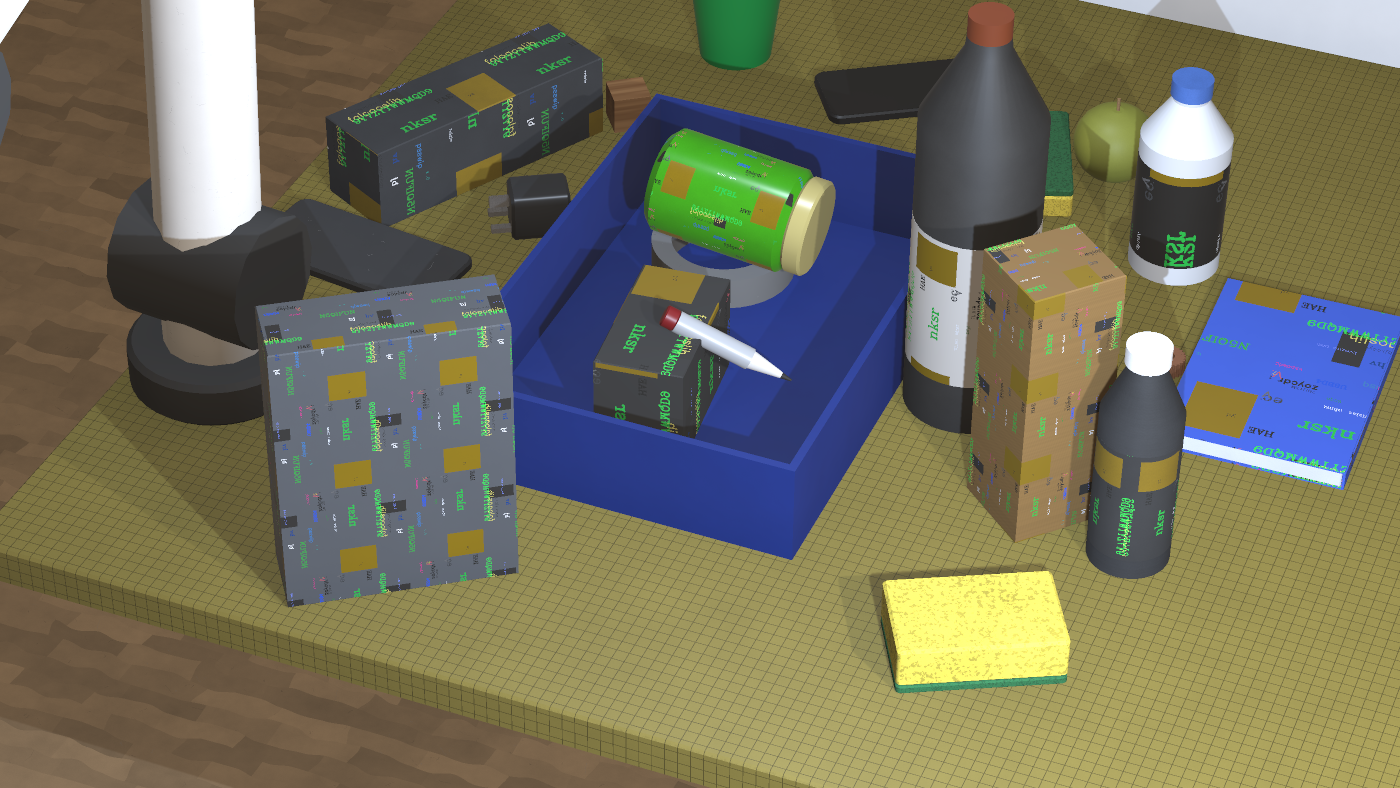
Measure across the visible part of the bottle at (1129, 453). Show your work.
Real size: about 5.4 cm
Opposite edges: (1095, 450), (1180, 459)
Size in the image = sqrt((1180 - 1095)^2 + (459 - 450)^2) = 85 px
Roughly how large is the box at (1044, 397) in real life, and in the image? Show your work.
Real size: about 21.2 cm
Opposite edges: (1035, 536), (1057, 228)
Size in the image = sqrt((1057 - 1035)^2 + (536 - 228)^2) = 309 px
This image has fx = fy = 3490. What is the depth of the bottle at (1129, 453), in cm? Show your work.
Distance = focal length * real size / size in the image = 3490 * 5.4 / 85 = 221.7 cm
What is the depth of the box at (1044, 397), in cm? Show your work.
Distance = focal length * real size / size in the image = 3490 * 21.2 / 309 = 239.4 cm
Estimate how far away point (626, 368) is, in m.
2.343
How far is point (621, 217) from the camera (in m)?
2.594
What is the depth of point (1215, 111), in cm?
249.7
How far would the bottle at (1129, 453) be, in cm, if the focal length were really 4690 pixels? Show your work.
Distance = focal length * real size / size in the image = 4690 * 5.4 / 85 = 298.0 cm
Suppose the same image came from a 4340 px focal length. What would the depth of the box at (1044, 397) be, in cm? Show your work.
Distance = focal length * real size / size in the image = 4340 * 21.2 / 309 = 297.8 cm
